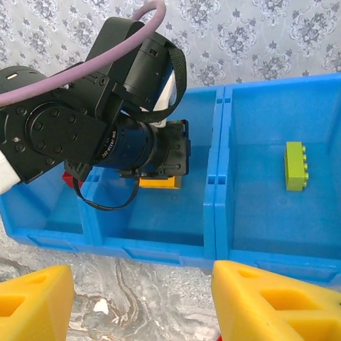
**Give the depth of the green lego at (295,165) relative to the camera. [centimeters] A rough figure will do. Tell me briefly.**
Depth: 37 cm.

**What's the spacing between the jaw tips and the tray at (221,142) in centimeters? A rough figure will do. Tell me briefly.**
About 26 cm.

**What's the left-right separation from the fingertips to the green lego at (295,165) in centimeters? A rough figure will do. Tell me briefly.**
Estimate: 21 cm right.

